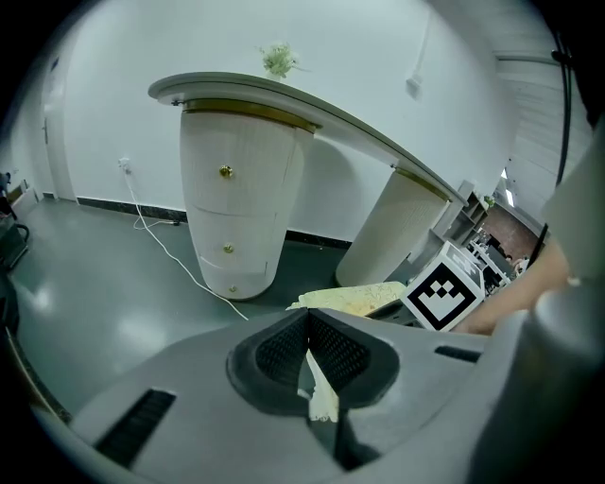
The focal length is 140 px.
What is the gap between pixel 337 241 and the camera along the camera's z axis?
1162 millimetres

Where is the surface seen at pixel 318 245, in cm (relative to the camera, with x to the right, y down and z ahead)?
(10.6, 4.2, 114.9)

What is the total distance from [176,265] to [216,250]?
1.698ft

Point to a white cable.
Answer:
[167,252]

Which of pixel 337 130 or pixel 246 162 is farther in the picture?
pixel 337 130

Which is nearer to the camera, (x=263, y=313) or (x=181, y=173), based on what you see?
(x=181, y=173)

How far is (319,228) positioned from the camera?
3.493ft

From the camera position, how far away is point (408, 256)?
1.400 metres

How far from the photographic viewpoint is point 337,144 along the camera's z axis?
71.1cm

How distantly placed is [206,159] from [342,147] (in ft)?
2.430

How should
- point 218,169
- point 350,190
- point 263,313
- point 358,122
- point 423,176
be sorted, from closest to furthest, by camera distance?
point 358,122 < point 218,169 < point 423,176 < point 263,313 < point 350,190

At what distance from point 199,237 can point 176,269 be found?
47.3cm

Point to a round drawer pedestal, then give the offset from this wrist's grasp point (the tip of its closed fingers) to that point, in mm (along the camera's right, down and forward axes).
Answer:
[233,198], offset (-177, -150, 197)

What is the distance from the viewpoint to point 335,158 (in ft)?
2.497

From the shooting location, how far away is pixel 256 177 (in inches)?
11.67

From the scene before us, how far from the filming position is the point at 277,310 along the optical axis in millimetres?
656

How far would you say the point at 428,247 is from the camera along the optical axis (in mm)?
1249

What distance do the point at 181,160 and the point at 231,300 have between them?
23.80 inches

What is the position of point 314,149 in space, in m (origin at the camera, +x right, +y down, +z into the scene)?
(0.052, -0.509, 0.723)
